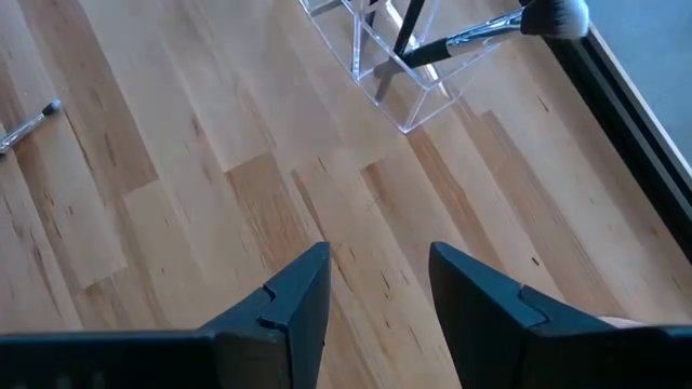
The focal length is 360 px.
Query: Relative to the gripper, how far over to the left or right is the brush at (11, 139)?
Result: Should be 26.2 centimetres to the left.
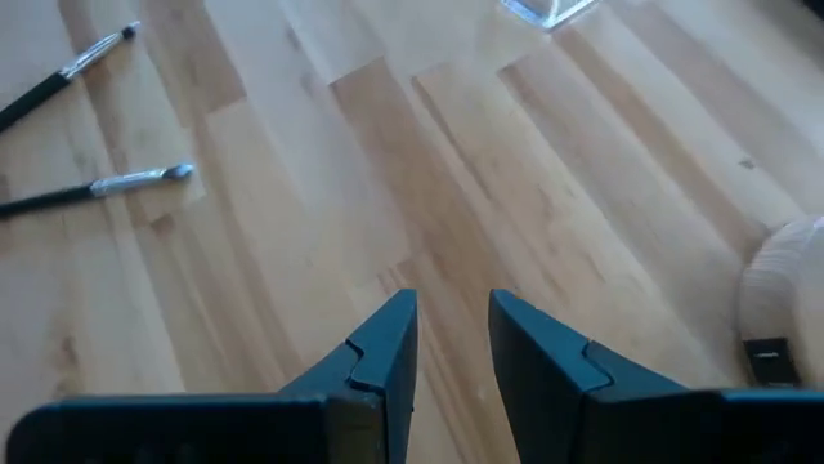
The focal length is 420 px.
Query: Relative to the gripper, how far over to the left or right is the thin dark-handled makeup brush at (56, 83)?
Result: Should be 23.6 centimetres to the left.
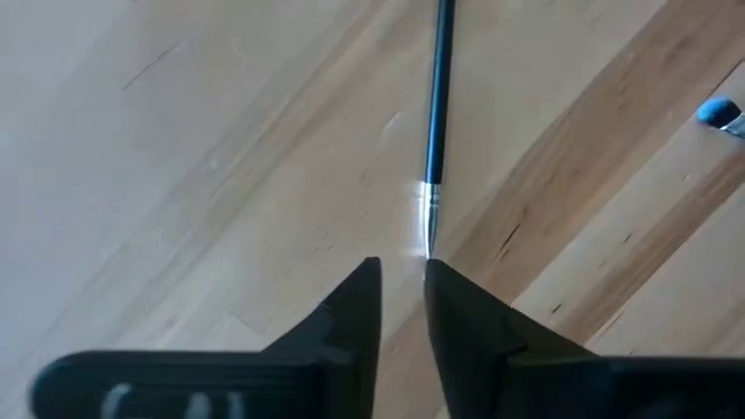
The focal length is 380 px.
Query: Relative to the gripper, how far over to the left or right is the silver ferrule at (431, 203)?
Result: Should be 1.1 centimetres to the right.
